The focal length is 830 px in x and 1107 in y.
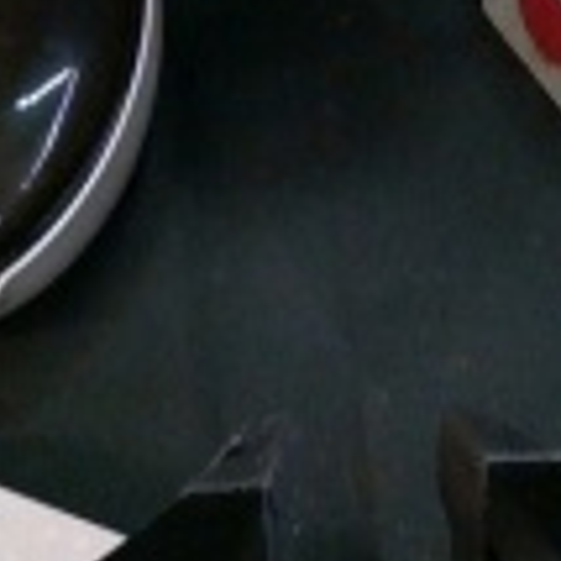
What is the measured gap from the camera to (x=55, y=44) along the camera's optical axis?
0.188 meters

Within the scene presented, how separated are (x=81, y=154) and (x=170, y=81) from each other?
0.045m

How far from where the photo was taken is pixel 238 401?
0.655 feet

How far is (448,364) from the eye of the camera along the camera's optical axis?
19.7 centimetres

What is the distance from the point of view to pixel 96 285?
210 millimetres

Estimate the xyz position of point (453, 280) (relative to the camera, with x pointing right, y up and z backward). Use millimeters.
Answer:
(43, 0, -202)

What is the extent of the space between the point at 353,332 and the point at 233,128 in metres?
0.052

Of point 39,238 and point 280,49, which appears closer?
point 39,238

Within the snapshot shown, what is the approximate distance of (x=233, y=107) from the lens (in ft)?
0.717

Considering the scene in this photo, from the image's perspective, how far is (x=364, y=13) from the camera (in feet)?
0.729

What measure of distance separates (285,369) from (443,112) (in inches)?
2.55

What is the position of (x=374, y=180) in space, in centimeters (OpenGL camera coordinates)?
(2.4, 1.9, -21.0)

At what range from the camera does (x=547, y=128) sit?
0.209 metres

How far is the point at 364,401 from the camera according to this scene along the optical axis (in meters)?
0.197

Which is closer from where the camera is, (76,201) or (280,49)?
(76,201)

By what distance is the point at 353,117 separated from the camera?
0.215m

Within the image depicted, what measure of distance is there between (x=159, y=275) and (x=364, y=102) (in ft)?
0.204

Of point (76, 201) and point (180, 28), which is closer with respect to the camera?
point (76, 201)

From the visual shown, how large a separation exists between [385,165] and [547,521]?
4.81 inches

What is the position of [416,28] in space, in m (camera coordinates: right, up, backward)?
(0.036, 0.050, -0.220)
